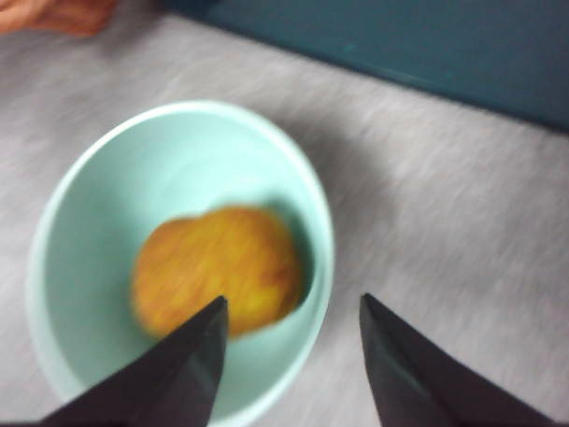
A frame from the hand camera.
estimated depth of the yellow-brown fruit located at [213, 270]:
16.4 cm
distance camera to the bowl located at [106, 200]:
19.0 cm
the point at [150, 159] camera distance:
19.0 cm
less depth (the point at [531, 38] vs the point at [25, 221]):
the point at [531, 38]
measured distance the bowl located at [106, 200] to the yellow-brown fruit located at [213, 270]:
6.4 cm
farther target (the point at [460, 255], the point at [430, 389]):
the point at [460, 255]
